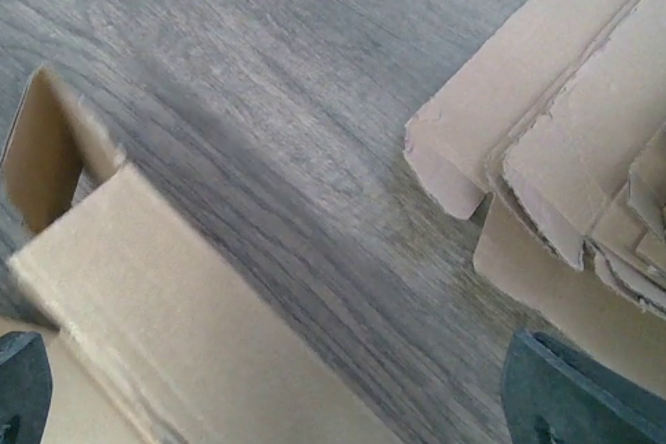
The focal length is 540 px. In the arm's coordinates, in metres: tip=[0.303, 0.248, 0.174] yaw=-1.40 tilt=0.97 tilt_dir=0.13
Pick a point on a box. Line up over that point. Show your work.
Box: at (190, 393)
Spot straight below the gripper: (262, 408)
Error right in the picture ≈ -0.022 m
Error up in the picture ≈ 0.004 m
Picture right, in the arm's axes = (cos(yaw), sin(yaw)) = (cos(-1.40), sin(-1.40)) = (0.170, -0.985)
Picture up, in the arm's axes = (-sin(yaw), cos(yaw)) = (0.985, 0.170)
Move = error right * picture right + error up * picture up = -0.022 * (0.170, -0.985) + 0.004 * (0.985, 0.170) = (0.000, 0.022) m
Goal = tip + move = (0.303, 0.248) + (0.000, 0.022) = (0.303, 0.270) m
Length of the move = sqrt(0.000^2 + 0.022^2) = 0.022 m
Lined up before the move (within 0.02 m)? 0.022 >= 0.02, so no
